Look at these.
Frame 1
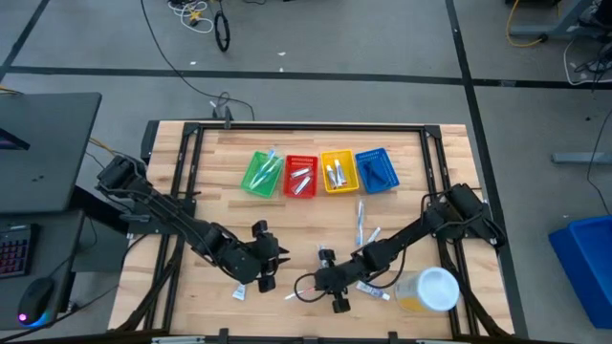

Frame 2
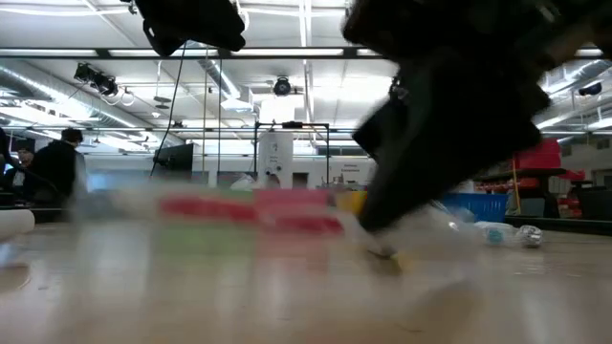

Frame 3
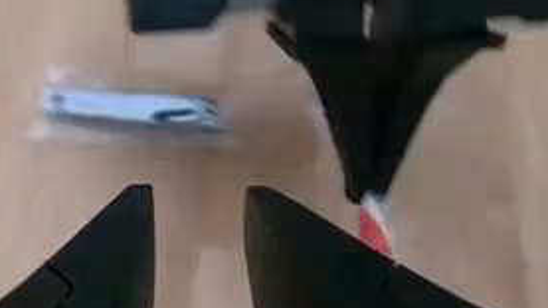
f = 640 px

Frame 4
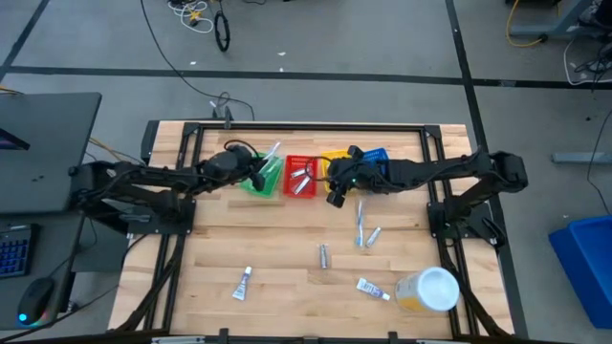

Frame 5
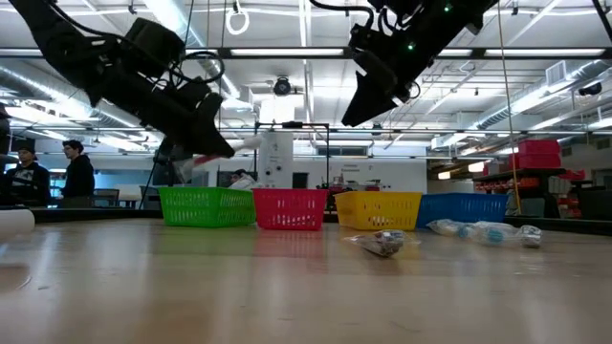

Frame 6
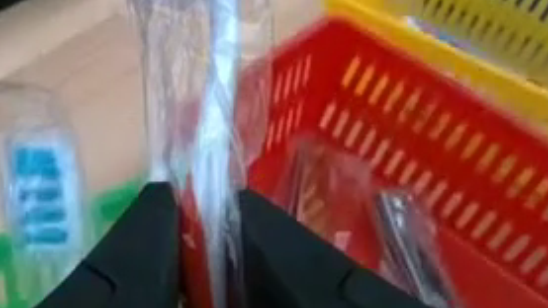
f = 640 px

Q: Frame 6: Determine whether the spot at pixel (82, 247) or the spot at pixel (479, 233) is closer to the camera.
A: The spot at pixel (82, 247) is in front.
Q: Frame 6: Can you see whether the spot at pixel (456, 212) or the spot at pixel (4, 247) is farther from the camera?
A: It's the spot at pixel (456, 212).
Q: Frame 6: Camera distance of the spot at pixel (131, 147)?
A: The camera is 28 centimetres from the spot at pixel (131, 147).
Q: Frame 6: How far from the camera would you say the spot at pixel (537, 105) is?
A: About 29 centimetres from the camera.
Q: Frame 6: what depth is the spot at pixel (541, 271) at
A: Around 28 centimetres.
